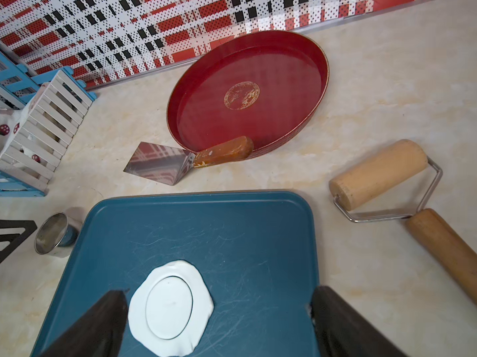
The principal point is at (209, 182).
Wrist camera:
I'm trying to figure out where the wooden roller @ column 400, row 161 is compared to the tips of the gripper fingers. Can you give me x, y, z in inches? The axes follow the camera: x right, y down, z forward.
[7.9, -2.7, 5.8]
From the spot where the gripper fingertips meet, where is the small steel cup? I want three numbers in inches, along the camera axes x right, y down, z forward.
[-10.8, 1.4, 11.3]
